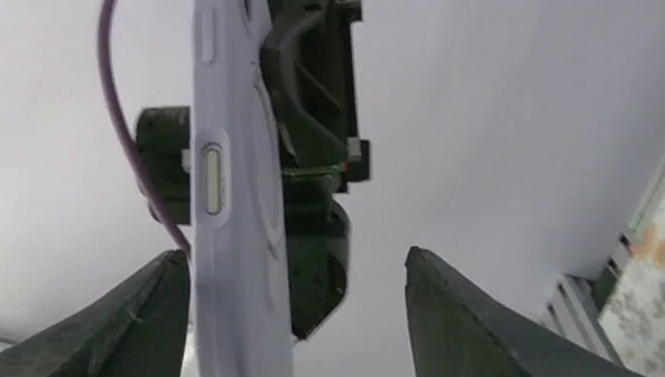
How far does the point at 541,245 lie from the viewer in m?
0.789

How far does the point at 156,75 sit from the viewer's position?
72.0 cm

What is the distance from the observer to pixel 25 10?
695mm

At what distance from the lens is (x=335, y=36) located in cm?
30.4

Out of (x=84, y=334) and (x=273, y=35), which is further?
(x=273, y=35)

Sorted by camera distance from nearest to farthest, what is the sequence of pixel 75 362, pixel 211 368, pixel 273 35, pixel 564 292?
pixel 75 362 → pixel 211 368 → pixel 273 35 → pixel 564 292

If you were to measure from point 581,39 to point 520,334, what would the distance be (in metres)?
0.659

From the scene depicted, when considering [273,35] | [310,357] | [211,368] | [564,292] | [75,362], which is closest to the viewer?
[75,362]

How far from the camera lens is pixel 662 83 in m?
0.706

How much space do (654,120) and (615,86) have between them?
5.9 centimetres

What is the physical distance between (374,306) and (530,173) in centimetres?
24.4

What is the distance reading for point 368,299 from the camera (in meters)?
0.827

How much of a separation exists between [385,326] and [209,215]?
27.70 inches

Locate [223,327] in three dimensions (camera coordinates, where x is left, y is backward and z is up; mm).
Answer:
(26, -160, -33)

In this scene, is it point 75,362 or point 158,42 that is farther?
point 158,42

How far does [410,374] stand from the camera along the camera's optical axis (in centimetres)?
87.3

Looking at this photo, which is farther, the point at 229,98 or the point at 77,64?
the point at 77,64

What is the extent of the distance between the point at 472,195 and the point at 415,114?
0.384ft

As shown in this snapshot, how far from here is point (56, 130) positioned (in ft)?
2.462

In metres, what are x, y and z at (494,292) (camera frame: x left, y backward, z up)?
(-0.193, -0.817, -0.124)

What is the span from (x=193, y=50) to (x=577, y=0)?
0.589 meters

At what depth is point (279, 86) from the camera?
227mm

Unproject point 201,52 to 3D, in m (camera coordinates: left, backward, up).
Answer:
(0.035, -0.178, 0.036)
